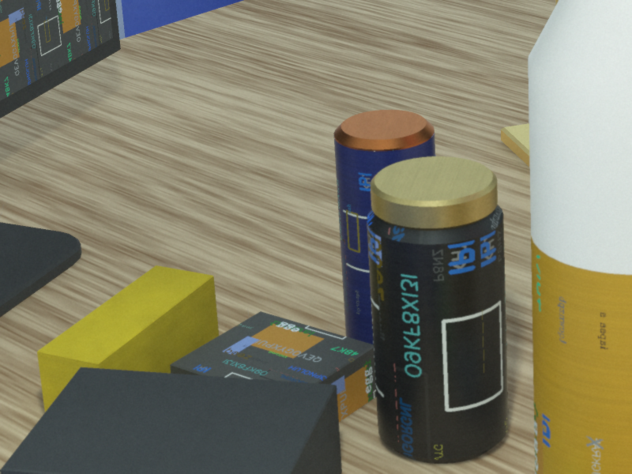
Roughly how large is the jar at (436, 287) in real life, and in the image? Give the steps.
Actual size ≈ 15.0 cm
Endpoints: (433, 156), (441, 463)
Size in the image = sqrt((441 - 433)^2 + (463 - 156)^2) = 307 px
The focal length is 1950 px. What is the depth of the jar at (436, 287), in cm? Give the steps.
Depth = focal length * actual size / size in the image = 1950 * 15.0 / 307 = 95.3 cm
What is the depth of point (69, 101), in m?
1.497
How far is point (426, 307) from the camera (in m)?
0.923
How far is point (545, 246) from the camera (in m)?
0.810
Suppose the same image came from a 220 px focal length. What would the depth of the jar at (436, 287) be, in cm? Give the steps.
Depth = focal length * actual size / size in the image = 220 * 15.0 / 307 = 10.7 cm
